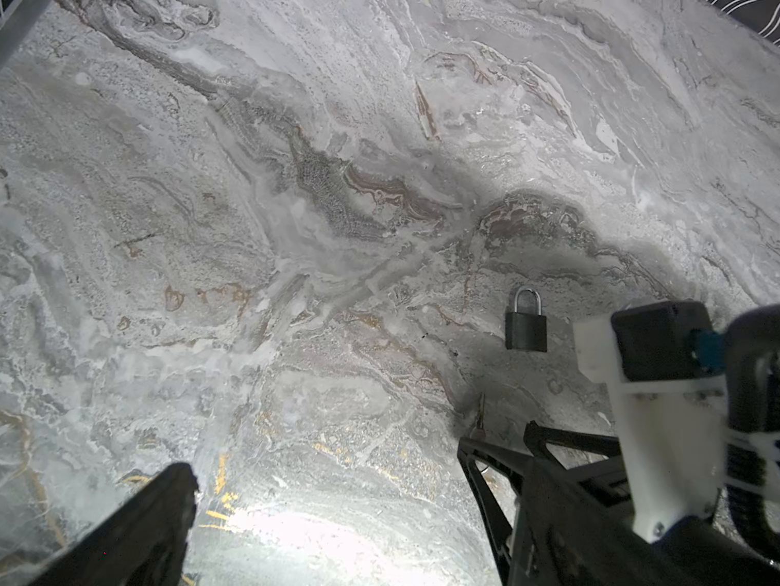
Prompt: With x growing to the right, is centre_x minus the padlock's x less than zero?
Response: Yes

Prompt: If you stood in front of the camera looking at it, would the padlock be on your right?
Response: No

